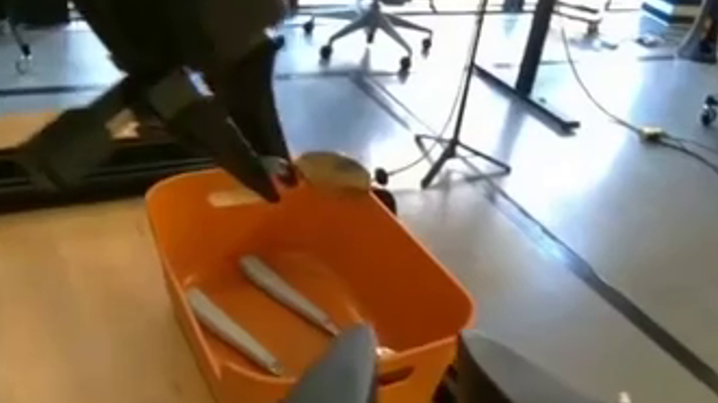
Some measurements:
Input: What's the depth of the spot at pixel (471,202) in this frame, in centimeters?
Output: Estimated at 242.6 centimeters.
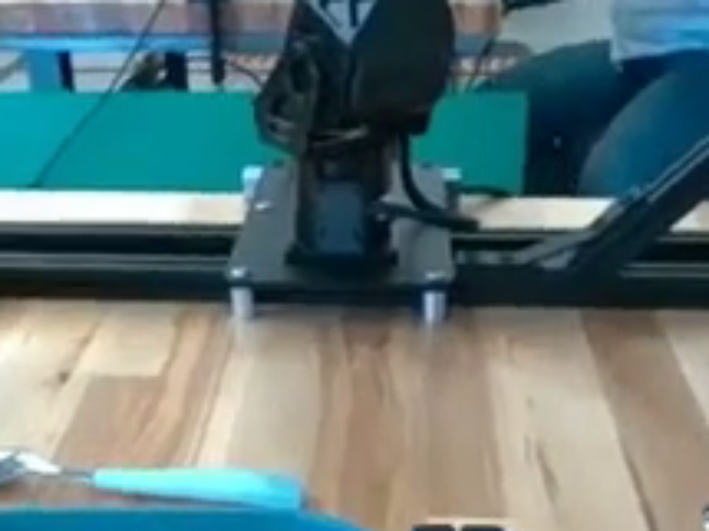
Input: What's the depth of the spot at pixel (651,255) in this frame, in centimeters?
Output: Estimated at 63.2 centimeters.
